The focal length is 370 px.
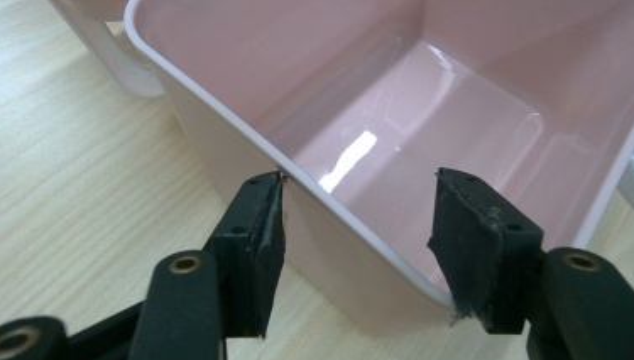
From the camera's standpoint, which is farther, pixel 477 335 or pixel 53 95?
pixel 53 95

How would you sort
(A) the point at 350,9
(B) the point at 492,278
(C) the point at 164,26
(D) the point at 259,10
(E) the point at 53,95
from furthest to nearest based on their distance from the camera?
(E) the point at 53,95
(A) the point at 350,9
(D) the point at 259,10
(C) the point at 164,26
(B) the point at 492,278

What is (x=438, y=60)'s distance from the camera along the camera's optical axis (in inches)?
11.12

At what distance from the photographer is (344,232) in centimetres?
9.1

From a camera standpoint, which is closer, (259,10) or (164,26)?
(164,26)

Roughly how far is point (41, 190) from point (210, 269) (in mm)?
224

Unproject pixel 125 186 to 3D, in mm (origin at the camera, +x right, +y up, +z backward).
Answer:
(-119, -4, -232)

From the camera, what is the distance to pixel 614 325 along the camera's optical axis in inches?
1.96

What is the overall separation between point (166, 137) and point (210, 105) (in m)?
0.17

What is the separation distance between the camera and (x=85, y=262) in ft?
0.69

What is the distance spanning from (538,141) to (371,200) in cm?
12.9

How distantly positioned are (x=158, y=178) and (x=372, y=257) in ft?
0.61

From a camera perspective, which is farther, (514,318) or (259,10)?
(259,10)

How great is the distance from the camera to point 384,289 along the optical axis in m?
0.10

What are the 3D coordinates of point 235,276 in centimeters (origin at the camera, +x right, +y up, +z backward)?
(-1.5, -1.8, -7.1)

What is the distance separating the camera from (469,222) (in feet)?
0.26

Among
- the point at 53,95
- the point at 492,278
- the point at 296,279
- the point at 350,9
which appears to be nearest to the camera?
the point at 492,278

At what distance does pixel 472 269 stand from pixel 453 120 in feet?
0.67

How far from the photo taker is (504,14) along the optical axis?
23.4 centimetres

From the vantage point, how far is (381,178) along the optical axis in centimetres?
23.7

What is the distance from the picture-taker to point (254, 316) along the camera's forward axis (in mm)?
73

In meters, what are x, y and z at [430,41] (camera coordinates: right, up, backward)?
(0.091, 0.111, -0.287)
